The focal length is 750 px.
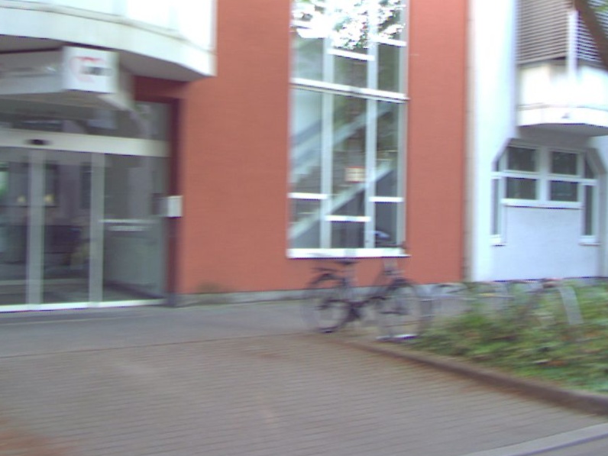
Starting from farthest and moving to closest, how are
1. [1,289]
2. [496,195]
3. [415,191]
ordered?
[496,195], [415,191], [1,289]

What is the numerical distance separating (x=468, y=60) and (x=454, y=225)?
3.17 m

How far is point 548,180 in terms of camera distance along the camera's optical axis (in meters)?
19.3

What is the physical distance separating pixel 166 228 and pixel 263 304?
1901 millimetres

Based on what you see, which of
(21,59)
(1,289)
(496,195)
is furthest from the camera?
(496,195)

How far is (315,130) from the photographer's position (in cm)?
1535

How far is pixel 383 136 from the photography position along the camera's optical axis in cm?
1690

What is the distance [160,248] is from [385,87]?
5307mm

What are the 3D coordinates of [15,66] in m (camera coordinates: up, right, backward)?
(1.95, -3.62, -9.16)

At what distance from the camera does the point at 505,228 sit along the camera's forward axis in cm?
1639

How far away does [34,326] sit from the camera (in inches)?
345

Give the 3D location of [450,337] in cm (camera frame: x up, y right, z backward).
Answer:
(-111, 152, -809)

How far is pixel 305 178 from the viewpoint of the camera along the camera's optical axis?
14.7m

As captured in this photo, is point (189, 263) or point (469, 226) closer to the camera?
point (189, 263)

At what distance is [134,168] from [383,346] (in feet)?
20.0

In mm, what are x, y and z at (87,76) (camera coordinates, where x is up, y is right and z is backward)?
(1781, -2637, -8940)

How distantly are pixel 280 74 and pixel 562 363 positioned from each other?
710 centimetres

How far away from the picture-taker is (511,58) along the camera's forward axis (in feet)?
51.8

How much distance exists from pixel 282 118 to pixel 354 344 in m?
5.16

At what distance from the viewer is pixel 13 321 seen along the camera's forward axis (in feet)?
29.4

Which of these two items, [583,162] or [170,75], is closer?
[170,75]

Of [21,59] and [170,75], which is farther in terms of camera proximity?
[170,75]

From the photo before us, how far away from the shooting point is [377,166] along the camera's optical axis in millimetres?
14412
